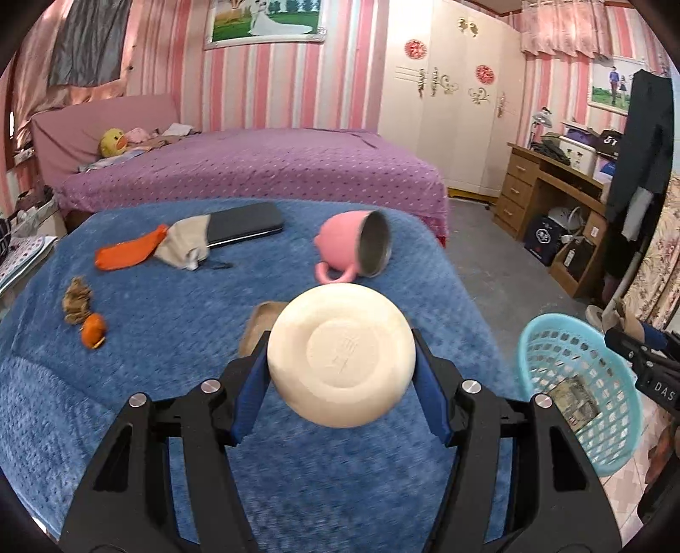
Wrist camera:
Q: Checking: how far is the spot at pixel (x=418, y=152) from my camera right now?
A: roughly 221.8 centimetres
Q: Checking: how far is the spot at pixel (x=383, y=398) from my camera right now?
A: roughly 8.5 centimetres
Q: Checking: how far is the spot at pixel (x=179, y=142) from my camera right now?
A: roughly 168.7 centimetres
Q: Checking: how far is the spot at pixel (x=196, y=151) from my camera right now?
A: roughly 118.2 centimetres
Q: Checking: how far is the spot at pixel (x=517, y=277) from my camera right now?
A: roughly 131.4 centimetres
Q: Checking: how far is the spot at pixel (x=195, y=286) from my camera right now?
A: roughly 27.6 centimetres
